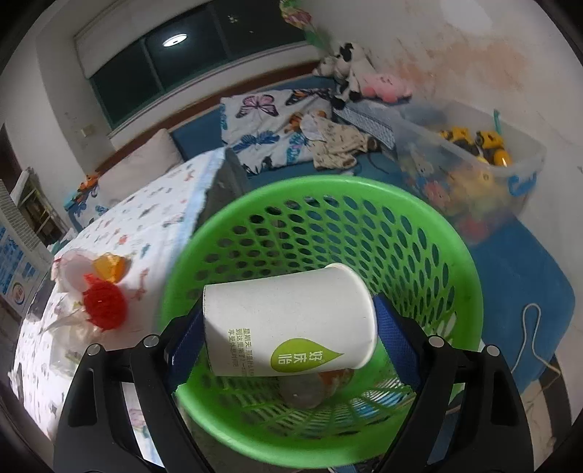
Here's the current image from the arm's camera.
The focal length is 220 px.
> Please tell me the depth of the spot at (124, 118) as seen from the camera.
151.0 cm
> What is the depth value of the spot at (378, 128)?
78.1 cm
> Which of these two is further from the camera: the spot at (172, 336), the spot at (196, 112)?
the spot at (196, 112)
> Could you estimate how far the spot at (213, 259) is from the camera?
23.5 cm
> ok so the spot at (274, 265) and the spot at (156, 97), which one is further away from the camera in this shot
the spot at (156, 97)
> what's the real distance the spot at (124, 118) to the spot at (172, 336)
245.7 cm
